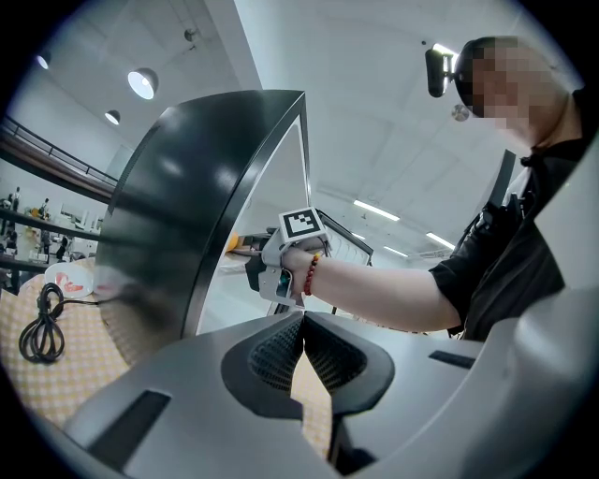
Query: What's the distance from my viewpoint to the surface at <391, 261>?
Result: 576.7 centimeters
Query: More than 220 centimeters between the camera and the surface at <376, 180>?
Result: Yes
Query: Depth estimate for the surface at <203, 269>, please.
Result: 11.2 centimeters
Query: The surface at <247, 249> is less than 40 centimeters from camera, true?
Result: Yes
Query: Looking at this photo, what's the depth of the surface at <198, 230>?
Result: 10.4 centimeters
